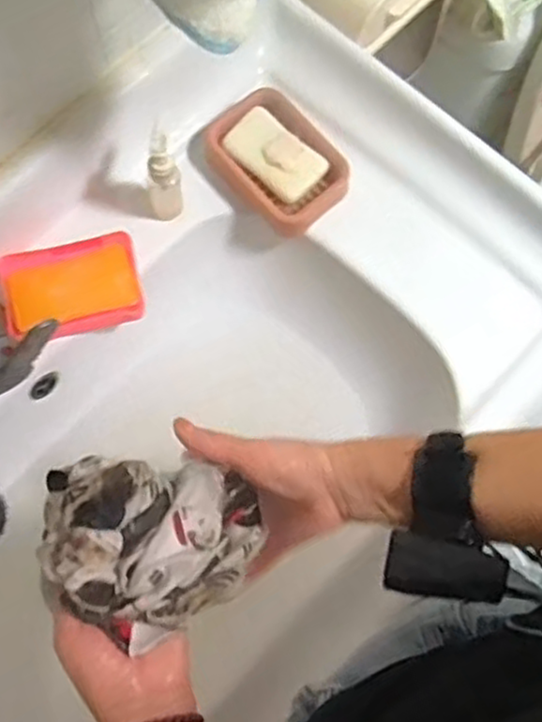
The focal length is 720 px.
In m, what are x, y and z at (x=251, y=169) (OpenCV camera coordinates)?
(-0.017, -0.171, 0.639)

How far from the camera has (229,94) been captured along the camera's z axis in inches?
26.95

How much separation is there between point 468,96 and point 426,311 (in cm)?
36.6

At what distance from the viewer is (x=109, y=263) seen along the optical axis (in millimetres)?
619

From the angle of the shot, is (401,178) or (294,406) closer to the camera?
(401,178)

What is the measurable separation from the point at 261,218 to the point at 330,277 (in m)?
0.08

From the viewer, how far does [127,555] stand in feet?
1.45

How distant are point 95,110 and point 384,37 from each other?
0.945ft

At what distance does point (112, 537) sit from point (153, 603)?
4.6 cm

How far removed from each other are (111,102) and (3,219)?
0.444ft

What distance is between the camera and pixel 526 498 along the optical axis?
1.406ft

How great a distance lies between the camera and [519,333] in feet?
2.09

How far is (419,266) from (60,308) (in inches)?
12.48

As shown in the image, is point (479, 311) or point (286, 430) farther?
point (286, 430)

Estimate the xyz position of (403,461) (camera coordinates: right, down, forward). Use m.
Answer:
(0.083, 0.063, 0.461)

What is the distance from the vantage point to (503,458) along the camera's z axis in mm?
441

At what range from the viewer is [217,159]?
25.46 inches

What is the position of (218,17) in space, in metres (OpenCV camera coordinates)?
(-0.032, -0.205, 0.424)

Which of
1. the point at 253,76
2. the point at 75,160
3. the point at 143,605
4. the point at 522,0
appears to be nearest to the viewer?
the point at 143,605

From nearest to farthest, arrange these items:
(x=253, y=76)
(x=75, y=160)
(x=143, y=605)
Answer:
(x=143, y=605)
(x=75, y=160)
(x=253, y=76)

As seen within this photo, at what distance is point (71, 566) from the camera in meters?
0.42

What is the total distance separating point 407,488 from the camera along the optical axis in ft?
1.49

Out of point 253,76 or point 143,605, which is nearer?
point 143,605
